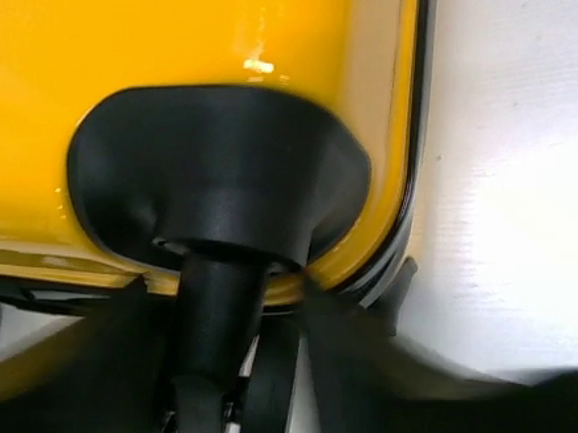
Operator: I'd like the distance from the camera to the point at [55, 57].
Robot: Close to 16.8 cm.
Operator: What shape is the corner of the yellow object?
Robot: Rounded
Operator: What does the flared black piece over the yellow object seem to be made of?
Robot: It seems to be made of rubber or soft plastic.
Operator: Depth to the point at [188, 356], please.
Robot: Approximately 13.0 cm.
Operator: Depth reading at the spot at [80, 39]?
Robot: That's 16.4 cm.
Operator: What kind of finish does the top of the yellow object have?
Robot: Smooth and glossy, with bright reflections
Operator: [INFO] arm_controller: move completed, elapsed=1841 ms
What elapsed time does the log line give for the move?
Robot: The log line gives an elapsed time of 1841 ms.
